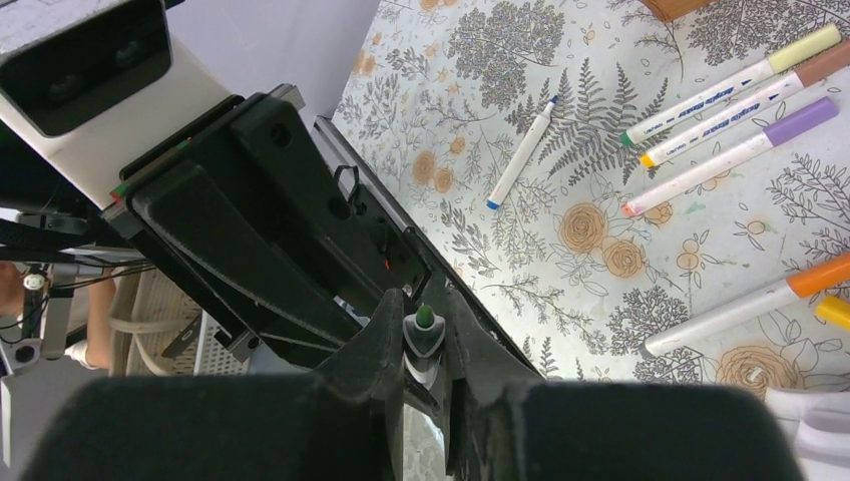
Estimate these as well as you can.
From the camera's view, which side of the gripper, right or left, is opposite the side the orange cap located at 827,275 is on?
=> left
From the camera's view, if a tape measure were pulled out from the yellow-green pen cap located at 824,37 to reach the gripper, which way would it extend, right or left?
=> left
Using top-left origin pixel coordinates, which of the orange cap located at 827,275 or the yellow-green pen cap located at 824,37 has the minimum vertical coordinate?
=> the yellow-green pen cap
If I push the orange cap located at 827,275 from its left side, will it move away from the centre or toward the centre of the photo?
=> away from the centre
After turning the picture upside down, would the orange cap located at 827,275 end up nearer the top edge than the yellow-green pen cap located at 824,37?
=> yes
